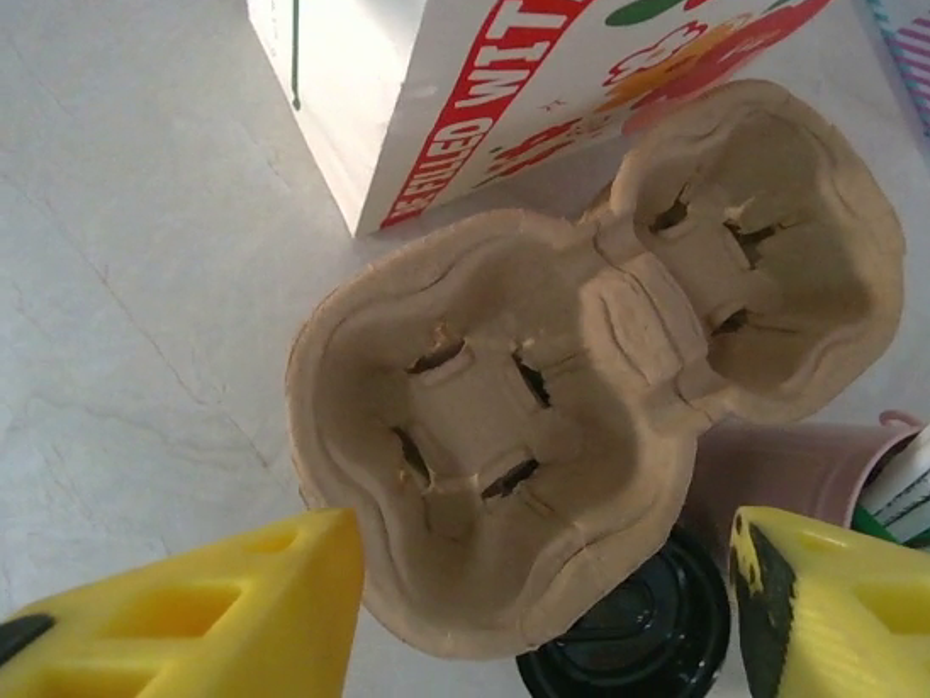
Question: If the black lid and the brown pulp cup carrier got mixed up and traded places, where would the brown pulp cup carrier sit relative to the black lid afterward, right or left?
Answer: right

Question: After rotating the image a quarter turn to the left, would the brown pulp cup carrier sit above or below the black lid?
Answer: below

